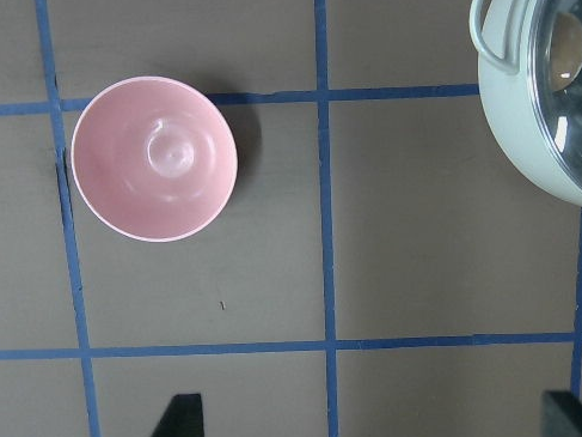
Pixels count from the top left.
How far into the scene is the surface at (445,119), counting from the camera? 0.485 meters
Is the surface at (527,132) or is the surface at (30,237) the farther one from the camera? the surface at (30,237)
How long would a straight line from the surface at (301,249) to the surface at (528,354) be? 0.244 meters
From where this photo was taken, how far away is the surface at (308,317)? 0.535 meters
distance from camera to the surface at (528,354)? 0.527 meters
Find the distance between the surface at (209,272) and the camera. 0.531 meters
